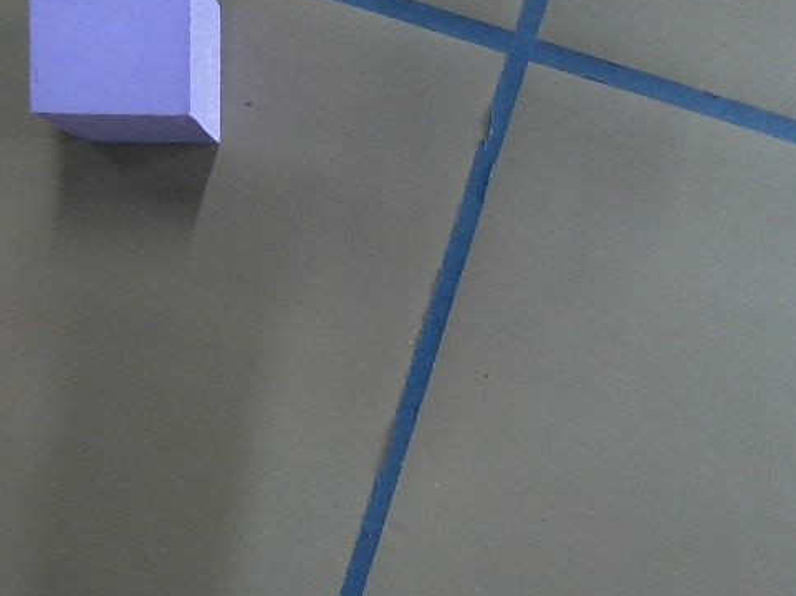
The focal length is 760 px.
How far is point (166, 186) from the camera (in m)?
0.342
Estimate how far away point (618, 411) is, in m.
0.350
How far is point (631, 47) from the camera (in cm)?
34.1
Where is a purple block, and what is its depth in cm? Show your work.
Pixel: (124, 20)
Edges: (30, 45), (219, 45)
Apparent span = 219 - 30 = 189 px
True span ≈ 7.4 cm
Depth = focal length × true span / apparent span = 760 × 7.4 / 189 = 29.8 cm
